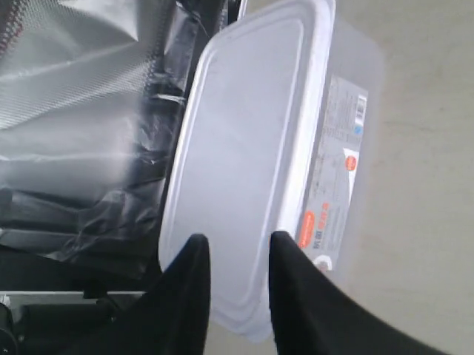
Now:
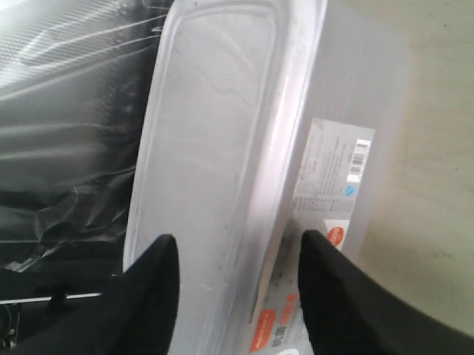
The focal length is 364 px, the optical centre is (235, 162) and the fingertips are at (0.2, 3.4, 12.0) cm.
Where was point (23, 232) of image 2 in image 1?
[66, 227]
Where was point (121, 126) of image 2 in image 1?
[157, 145]
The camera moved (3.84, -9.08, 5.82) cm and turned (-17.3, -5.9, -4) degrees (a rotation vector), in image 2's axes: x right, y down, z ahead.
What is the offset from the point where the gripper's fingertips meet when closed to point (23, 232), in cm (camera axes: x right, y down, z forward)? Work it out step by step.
Same point in image 1: (66, 227)
Lens distortion: small
With the camera's turn undone = (66, 227) rotated by (17.3, 5.9, 4) degrees = (110, 106)
Parallax in y = 106 − 232 = -126 px
Pixels from centre = 106 − 162 = -56 px
Depth = (focal length × move down − pixels from centre × move ahead) ÷ parallax = (364 × (-9.08) − (-56) × 5.82) ÷ (-126) = (-3305.12 − (-325.92)) ÷ (-126) = -2979.2 ÷ (-126) = 23.6 cm
Right of the camera = (x − centre x) × depth ÷ focal length = (23 − 235) × 23.6 ÷ 364 = -13.7 cm
Down from the camera = (y − centre y) × depth ÷ focal length = (232 − 162) × 23.6 ÷ 364 = 4.5 cm
Offset = (right, down, depth) − fingertips = (-13.7, 4.5, 23.6) − (0.2, 3.4, 12.0) = (-13.9, 1.1, 11.6) cm
Between the fingers? no
